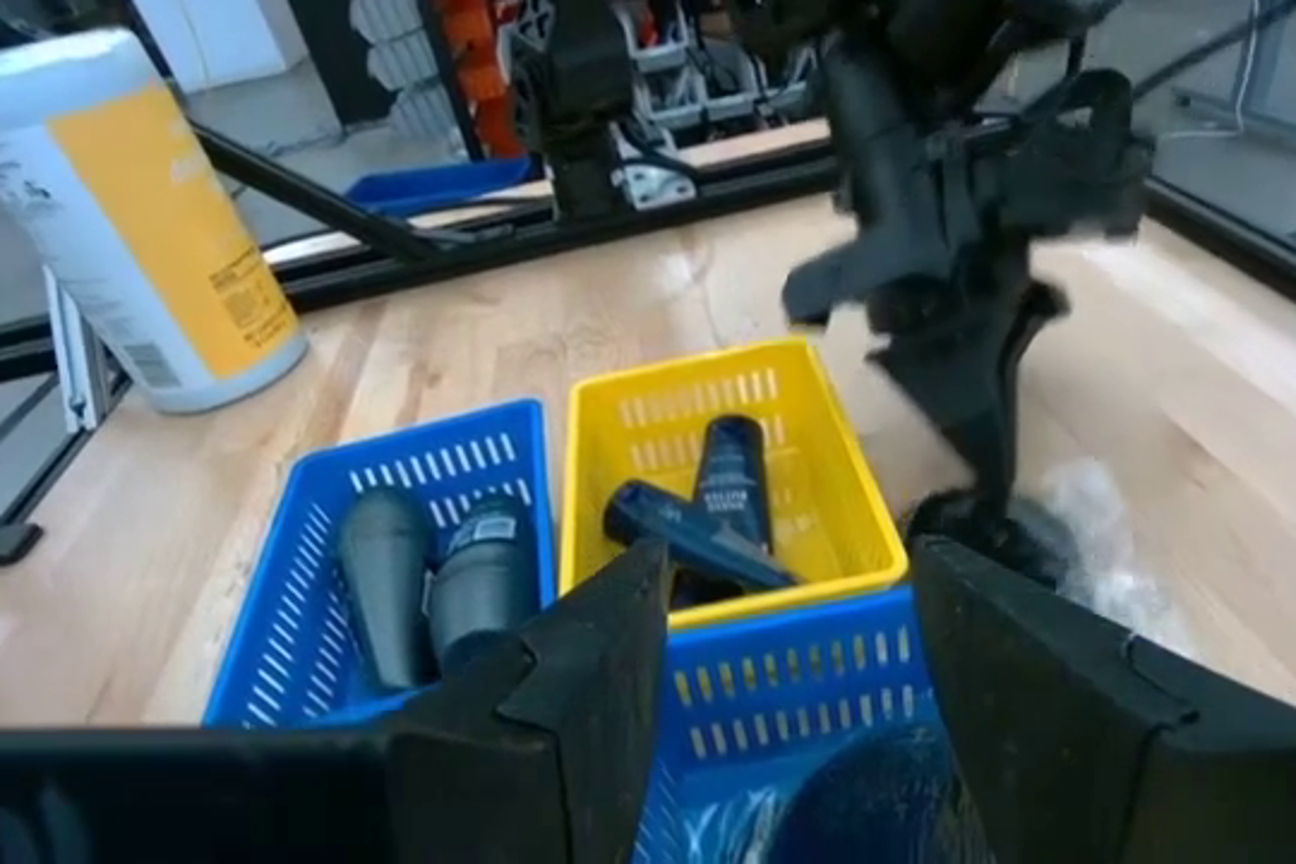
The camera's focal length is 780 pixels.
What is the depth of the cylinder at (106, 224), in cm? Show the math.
True size: about 10.7 cm
Endpoints: (44, 263), (207, 162)
Size in pixels = sqrt((207 - 44)^2 + (263 - 162)^2) = 192 px
Distance from the camera = focal length * true size / size in pixels = 780 * 10.7 / 192 = 43.5 cm
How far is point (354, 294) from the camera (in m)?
0.61
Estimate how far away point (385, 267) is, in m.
0.61
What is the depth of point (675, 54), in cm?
200.5
